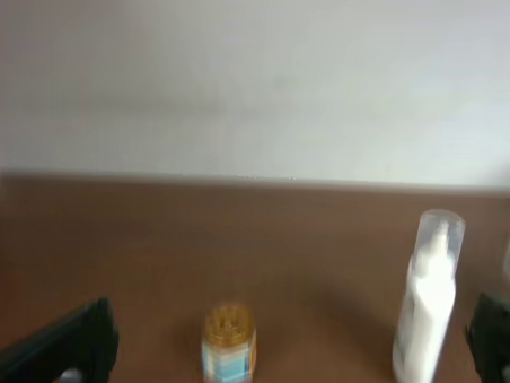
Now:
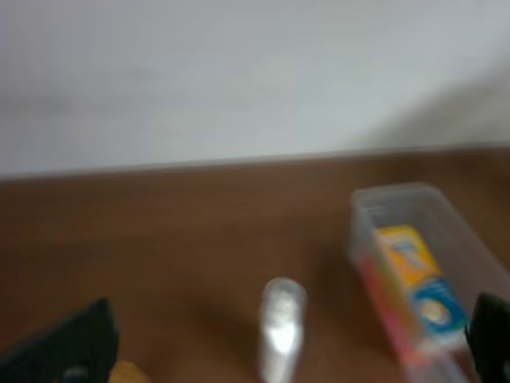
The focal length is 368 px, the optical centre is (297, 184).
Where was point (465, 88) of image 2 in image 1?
out of view
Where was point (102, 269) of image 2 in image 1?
[227, 250]
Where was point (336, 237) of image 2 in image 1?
[488, 258]
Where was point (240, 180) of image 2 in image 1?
[371, 200]
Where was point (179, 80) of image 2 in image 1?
[322, 91]
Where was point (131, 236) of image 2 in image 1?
[258, 229]
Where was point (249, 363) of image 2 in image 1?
[382, 361]
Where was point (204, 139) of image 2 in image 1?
[337, 157]
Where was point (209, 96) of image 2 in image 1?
[348, 109]
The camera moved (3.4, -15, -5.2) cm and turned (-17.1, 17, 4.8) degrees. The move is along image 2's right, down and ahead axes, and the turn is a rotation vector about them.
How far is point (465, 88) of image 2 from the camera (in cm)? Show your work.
Match in image 1: out of view, so can't triangulate
Depth by eye ≈ 69.1 cm
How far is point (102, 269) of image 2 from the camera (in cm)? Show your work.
Match in image 1: (227, 250)
Lens distortion: small
Without the rotation = (227, 250) rotated by (17.1, -17, -4.8) degrees = (106, 151)
Parallax in y = 151 − 269 = -118 px
Pixels from centre = 151 − 184 = -33 px
Depth = (focal length × move down − pixels from centre × move ahead) / parallax = (368 × (-15) − (-33) × (-5.2)) / (-118) = (-5520 − 171.6) / (-118) = -5691.6 / (-118) = 48.2 cm
